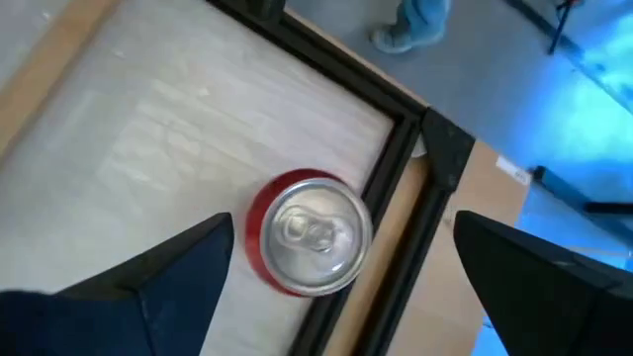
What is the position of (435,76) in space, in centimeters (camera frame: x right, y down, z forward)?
(49.7, -41.8, 132.4)

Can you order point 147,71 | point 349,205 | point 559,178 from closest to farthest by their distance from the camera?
point 349,205 < point 147,71 < point 559,178

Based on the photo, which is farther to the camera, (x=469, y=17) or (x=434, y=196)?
(x=469, y=17)

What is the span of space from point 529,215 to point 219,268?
1.596 m

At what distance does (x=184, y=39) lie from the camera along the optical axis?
0.256 m

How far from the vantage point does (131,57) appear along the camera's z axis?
24.3cm

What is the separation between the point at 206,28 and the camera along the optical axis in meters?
0.262

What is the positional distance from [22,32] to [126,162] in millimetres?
112

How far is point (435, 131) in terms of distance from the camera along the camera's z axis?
1.016 ft

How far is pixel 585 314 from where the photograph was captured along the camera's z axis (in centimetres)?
6.3

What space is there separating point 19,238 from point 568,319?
29.5cm

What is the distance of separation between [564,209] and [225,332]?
5.503 feet

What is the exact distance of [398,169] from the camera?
29.9cm

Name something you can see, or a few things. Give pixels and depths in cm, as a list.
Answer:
- red can [309,234]: 16.8 cm

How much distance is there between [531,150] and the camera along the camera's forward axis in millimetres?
1430

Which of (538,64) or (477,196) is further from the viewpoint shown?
(538,64)

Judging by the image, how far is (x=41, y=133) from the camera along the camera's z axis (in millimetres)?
223

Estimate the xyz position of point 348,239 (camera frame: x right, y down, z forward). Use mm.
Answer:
(18, 34, 175)
